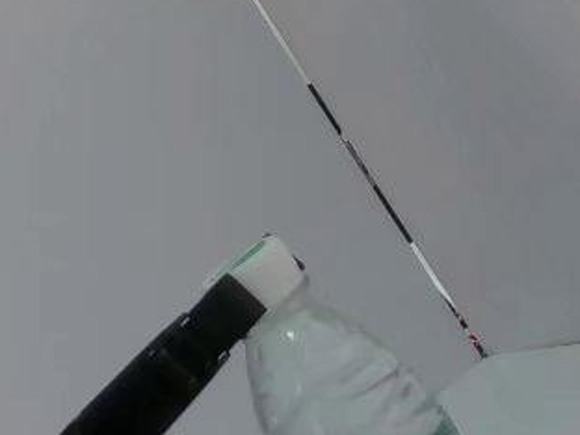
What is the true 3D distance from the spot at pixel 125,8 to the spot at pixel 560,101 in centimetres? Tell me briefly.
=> Looks like 37.5 cm.
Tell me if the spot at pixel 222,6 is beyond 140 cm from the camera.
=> No.
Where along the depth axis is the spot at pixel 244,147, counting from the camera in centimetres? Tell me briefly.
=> It's about 94.6 cm away.
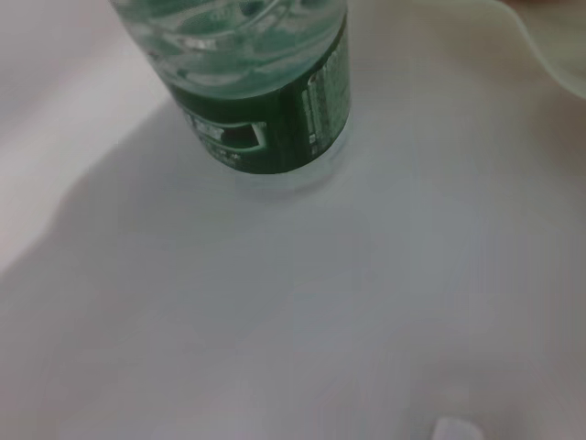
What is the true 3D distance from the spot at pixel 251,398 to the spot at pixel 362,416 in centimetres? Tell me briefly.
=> Looks like 4.0 cm.
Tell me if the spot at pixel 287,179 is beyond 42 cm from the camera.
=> No.
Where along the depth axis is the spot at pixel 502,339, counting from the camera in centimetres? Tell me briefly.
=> It's about 19.7 cm away.
